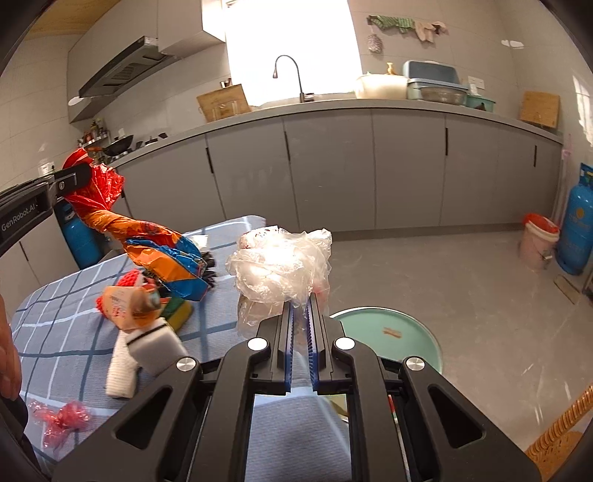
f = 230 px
the yellow-green sponge at <179, 313> depth (from camera): 26.1 cm
proximity winner the mint green bin at <393, 333> vs the surface at <293, 48>: the mint green bin at <393, 333>
viewer distance to the surface at <151, 174>: 118.8 cm
closer one (the surface at <429, 160>, the surface at <298, 342>): the surface at <298, 342>
the surface at <302, 109> observed depth: 93.5 cm
the surface at <163, 157> observed depth: 112.6 cm
the surface at <457, 142> depth value: 89.4 cm
